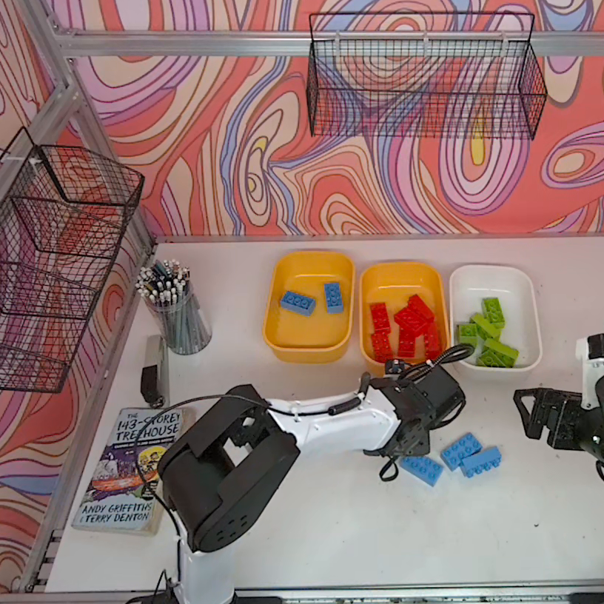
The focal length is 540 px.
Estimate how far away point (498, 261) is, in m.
1.213
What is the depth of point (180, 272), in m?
0.939
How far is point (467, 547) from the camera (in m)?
0.816
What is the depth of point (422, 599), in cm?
78.0
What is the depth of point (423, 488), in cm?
87.7
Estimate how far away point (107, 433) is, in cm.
92.3
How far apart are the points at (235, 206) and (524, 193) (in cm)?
64.7
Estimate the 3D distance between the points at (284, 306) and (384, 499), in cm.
43.1
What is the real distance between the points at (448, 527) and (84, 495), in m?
0.570
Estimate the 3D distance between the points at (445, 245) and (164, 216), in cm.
65.3
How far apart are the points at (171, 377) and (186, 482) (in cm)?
56.5
